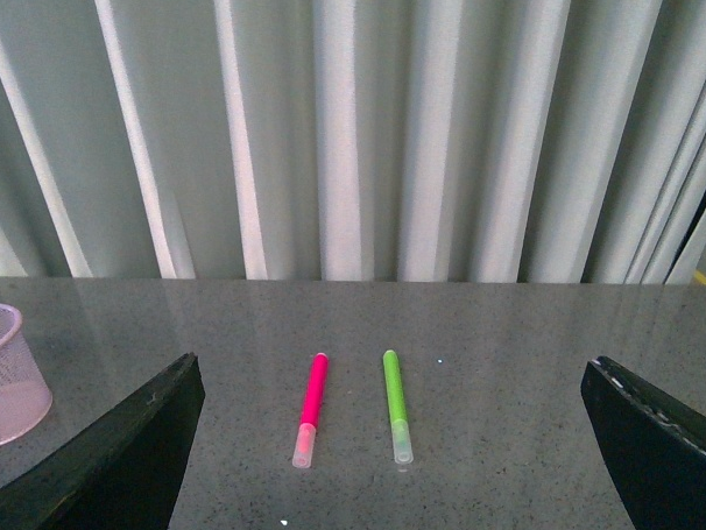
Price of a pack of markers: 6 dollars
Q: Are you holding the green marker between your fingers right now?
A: No, the green marker is lying on the surface.
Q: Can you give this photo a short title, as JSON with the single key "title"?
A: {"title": "Two Bright Markers on a Grey Surface"}
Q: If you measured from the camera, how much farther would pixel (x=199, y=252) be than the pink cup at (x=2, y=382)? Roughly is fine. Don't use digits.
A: two hundred eighty-nine millimetres
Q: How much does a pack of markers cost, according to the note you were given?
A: A pack of markers costs 6 dollars.
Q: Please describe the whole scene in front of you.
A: A pink marker and a green marker lie side by side on a dark grey speckled surface, with a pink mesh cup partly in view at the left edge. Pale grey curtains hang behind the surface. My two black gripper fingers reach in from the lower left and right.
